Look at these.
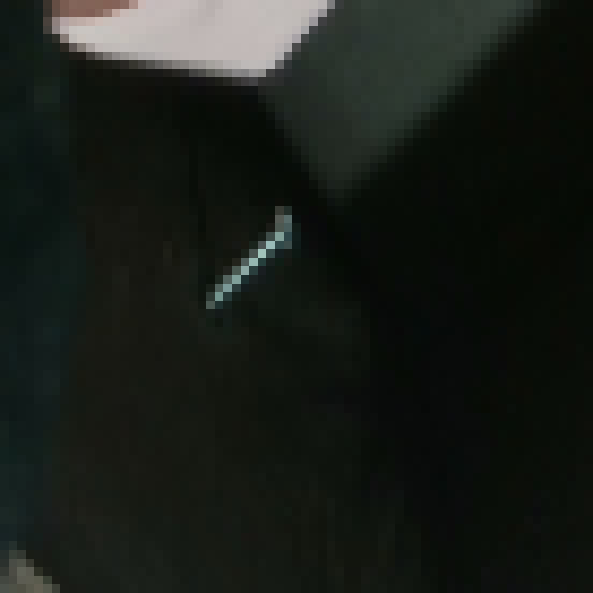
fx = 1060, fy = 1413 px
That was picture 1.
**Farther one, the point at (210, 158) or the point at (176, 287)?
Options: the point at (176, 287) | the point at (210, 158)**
the point at (210, 158)

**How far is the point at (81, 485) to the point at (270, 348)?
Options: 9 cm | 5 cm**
9 cm

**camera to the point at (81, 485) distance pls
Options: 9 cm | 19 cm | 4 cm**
19 cm

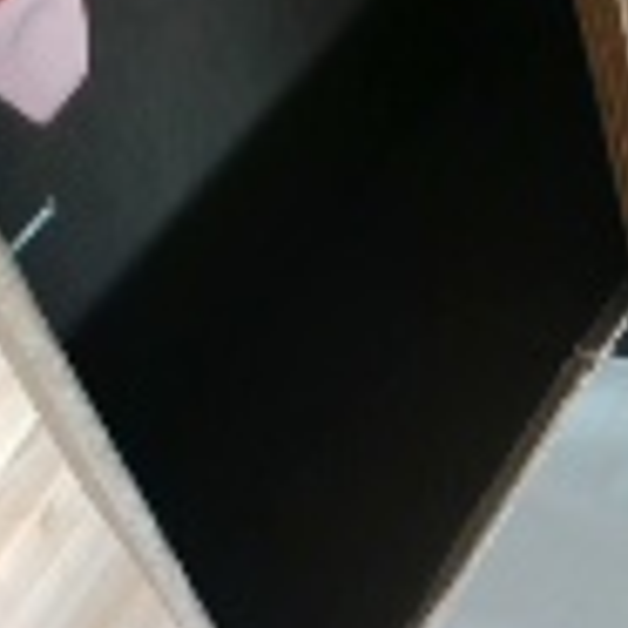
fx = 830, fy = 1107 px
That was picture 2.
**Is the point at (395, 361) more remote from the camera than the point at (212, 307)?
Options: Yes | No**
No

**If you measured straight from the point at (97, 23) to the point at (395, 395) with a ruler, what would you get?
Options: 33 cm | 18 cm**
18 cm

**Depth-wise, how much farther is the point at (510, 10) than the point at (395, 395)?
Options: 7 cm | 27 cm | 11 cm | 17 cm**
11 cm

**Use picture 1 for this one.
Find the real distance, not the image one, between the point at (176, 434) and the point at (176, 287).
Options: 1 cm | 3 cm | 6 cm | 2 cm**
3 cm

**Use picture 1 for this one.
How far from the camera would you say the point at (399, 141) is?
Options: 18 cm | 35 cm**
35 cm

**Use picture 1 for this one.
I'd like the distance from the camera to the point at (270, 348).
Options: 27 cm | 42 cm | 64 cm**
27 cm

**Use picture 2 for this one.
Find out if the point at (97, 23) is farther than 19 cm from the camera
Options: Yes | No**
Yes

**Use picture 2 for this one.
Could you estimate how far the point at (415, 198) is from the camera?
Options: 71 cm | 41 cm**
41 cm

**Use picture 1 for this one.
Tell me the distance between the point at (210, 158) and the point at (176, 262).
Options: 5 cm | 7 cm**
5 cm

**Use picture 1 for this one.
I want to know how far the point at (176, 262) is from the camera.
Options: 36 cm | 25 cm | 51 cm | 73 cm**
25 cm

